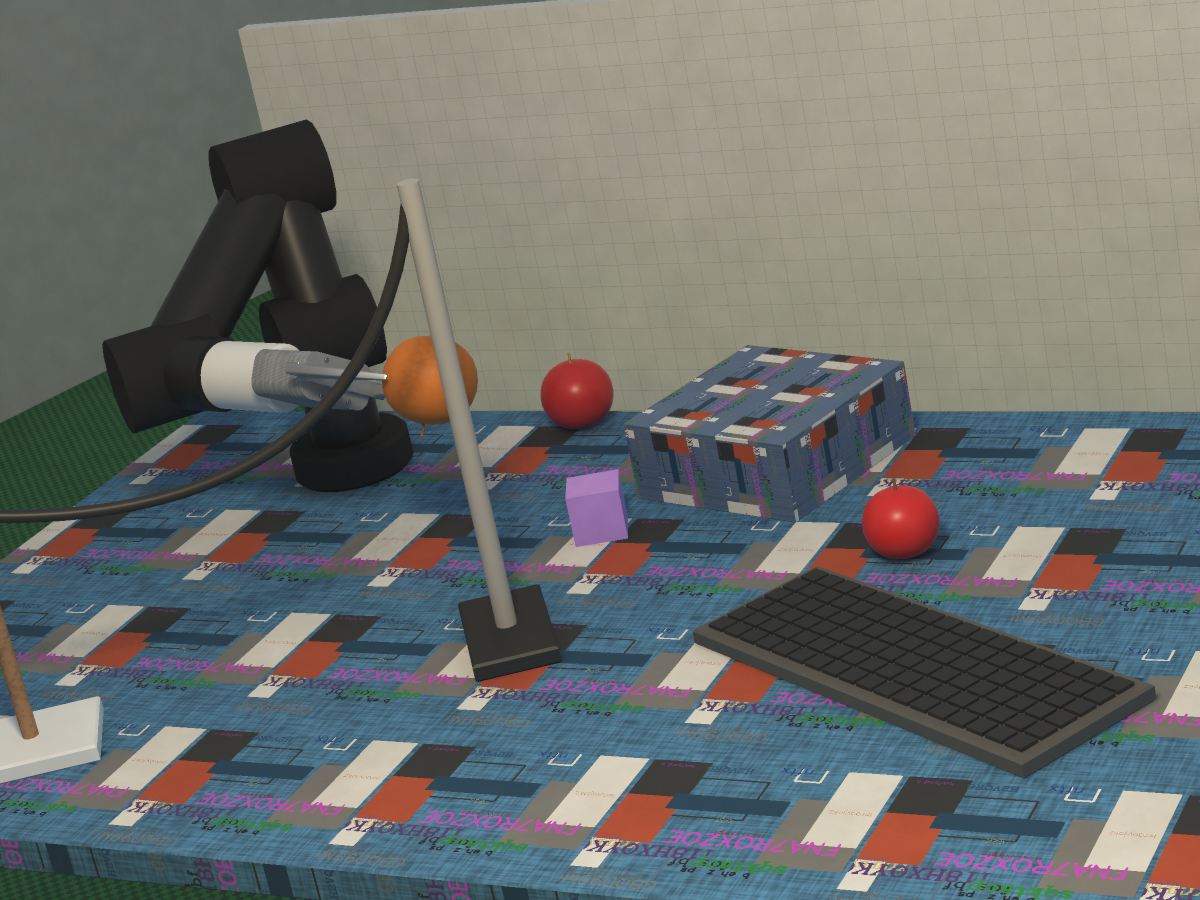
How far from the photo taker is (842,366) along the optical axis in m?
2.39

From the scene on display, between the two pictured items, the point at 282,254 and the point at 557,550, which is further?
the point at 282,254

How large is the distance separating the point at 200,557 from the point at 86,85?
9.689ft

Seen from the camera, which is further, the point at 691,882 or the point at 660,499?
the point at 660,499

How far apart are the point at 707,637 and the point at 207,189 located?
356.7 cm

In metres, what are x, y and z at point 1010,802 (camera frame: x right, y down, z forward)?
(0.272, 0.234, 1.800)

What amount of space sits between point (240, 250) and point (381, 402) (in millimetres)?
579

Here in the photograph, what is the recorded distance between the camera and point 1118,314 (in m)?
2.59

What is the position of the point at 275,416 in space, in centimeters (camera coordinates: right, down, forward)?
(-33.0, -3.4, 276.0)

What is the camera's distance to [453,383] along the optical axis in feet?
6.83

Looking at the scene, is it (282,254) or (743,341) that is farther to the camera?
(743,341)

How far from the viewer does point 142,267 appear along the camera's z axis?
537.8cm

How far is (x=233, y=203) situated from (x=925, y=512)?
2.400 feet

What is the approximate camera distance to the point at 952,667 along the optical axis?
1.96m

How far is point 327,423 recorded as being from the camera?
8.312 feet

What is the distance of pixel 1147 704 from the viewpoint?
6.185 feet

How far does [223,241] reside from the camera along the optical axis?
2.46 metres
